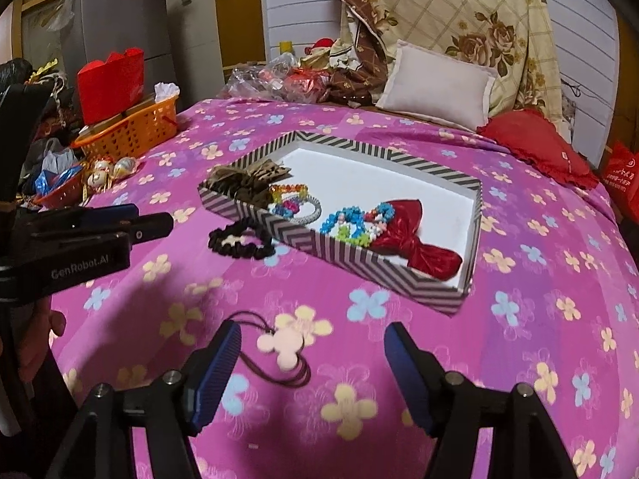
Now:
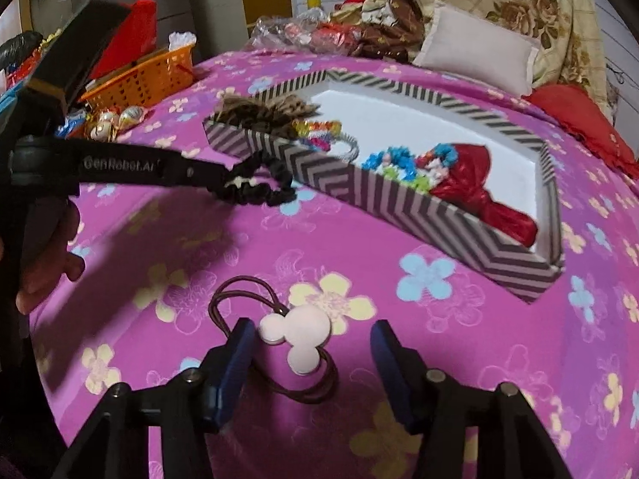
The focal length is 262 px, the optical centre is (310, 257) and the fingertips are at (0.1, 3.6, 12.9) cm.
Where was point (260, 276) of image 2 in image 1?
[254, 310]
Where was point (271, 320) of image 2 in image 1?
[264, 338]
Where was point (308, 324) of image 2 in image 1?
[289, 339]
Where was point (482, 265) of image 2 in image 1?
[408, 293]
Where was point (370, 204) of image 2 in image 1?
[327, 256]
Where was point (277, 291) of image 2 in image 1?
[267, 319]
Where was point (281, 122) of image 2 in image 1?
[260, 188]
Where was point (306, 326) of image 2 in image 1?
[287, 340]
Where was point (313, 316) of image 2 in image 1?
[291, 334]
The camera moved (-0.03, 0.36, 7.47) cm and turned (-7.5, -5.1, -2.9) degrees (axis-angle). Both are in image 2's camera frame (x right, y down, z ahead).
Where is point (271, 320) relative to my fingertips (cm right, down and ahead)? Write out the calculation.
Match in image 1: (264, 338)
Lens distortion: too large to triangulate
Estimated depth ≈ 12.8 cm
Right of the camera = (x - centre x) * depth / focal length = (271 - 310) * 12.8 / 262 = -1.9 cm
Down from the camera = (y - centre y) * depth / focal length = (320 - 257) * 12.8 / 262 = 3.1 cm
Offset = (right, down, depth) - fingertips = (-1.9, 3.1, 12.8) - (0.1, 3.6, 12.9) = (-2.0, -0.5, -0.1) cm
Between the fingers? maybe
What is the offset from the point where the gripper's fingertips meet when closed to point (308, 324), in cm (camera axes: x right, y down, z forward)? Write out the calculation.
Match in image 1: (289, 339)
Lens distortion: too large to triangulate
Estimated depth ≈ 12.5 cm
Right of the camera = (x - centre x) * depth / focal length = (308 - 310) * 12.5 / 262 = -0.1 cm
Down from the camera = (y - centre y) * depth / focal length = (324 - 257) * 12.5 / 262 = 3.2 cm
Offset = (right, down, depth) - fingertips = (-0.1, 3.2, 12.5) - (0.1, 3.6, 12.9) = (-0.2, -0.4, -0.4) cm
Between the fingers? yes
